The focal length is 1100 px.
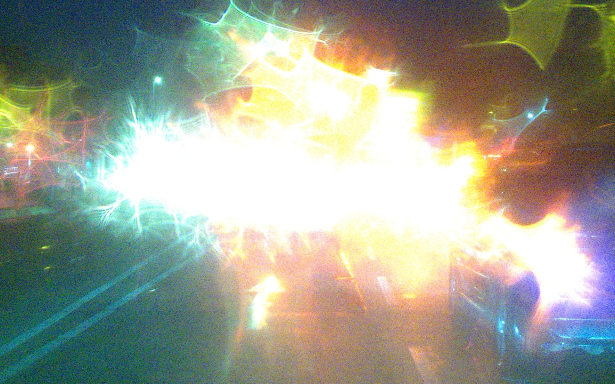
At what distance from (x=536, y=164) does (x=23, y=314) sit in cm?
620

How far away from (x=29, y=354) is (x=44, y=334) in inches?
30.8

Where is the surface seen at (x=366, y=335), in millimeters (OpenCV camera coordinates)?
(566, 1357, 10134)

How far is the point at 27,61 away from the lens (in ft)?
153

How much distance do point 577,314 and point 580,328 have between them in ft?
0.28

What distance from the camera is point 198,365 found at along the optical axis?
8.57 meters

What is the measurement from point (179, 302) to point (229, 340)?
2.82 m

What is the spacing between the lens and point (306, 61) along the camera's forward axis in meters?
47.1

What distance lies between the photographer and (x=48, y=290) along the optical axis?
1330 centimetres

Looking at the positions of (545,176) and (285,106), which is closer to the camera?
(545,176)

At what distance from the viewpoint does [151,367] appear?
27.8ft

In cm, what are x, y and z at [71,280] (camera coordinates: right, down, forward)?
(-301, 118, 1410)

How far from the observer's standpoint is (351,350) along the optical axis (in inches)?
363

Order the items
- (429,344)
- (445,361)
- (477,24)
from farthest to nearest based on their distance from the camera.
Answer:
1. (477,24)
2. (429,344)
3. (445,361)

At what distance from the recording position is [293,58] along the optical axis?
155 ft

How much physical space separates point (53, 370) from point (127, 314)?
2826mm

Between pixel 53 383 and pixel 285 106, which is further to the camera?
pixel 285 106

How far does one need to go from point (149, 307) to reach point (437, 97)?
6218 cm

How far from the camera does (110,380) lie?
7.89 metres

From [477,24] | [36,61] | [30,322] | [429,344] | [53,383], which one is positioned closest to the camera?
[53,383]

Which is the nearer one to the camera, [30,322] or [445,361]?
[445,361]

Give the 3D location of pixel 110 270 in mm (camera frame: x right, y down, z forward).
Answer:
(-2850, 1194, 16014)

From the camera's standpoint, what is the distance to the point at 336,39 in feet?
240
